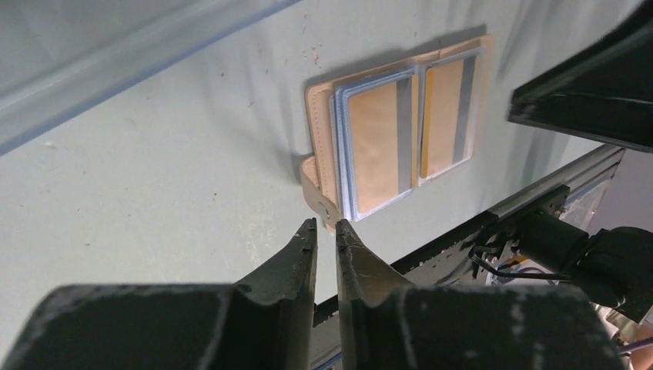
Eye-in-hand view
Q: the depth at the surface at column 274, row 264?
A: 9.4 centimetres.
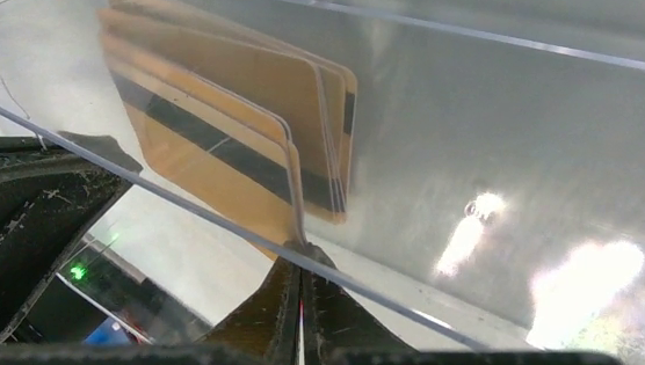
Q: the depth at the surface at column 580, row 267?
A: 11.7 centimetres.
